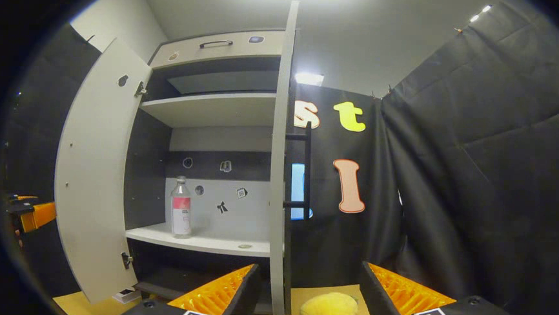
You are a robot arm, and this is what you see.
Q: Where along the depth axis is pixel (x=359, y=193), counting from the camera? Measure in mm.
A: 953 millimetres
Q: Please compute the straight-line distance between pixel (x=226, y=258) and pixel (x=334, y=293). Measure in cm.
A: 42.3 centimetres
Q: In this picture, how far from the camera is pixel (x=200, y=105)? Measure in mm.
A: 612 millimetres
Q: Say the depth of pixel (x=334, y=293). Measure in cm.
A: 55.1 centimetres
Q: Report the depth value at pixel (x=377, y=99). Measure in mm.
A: 1234 millimetres
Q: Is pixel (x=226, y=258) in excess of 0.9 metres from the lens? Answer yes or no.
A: no
